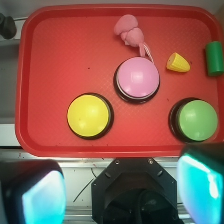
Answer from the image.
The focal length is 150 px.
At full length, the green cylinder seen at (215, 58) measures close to 65 millimeters.
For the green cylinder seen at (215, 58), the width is 30 millimeters.
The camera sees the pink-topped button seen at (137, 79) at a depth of 258 millimeters.
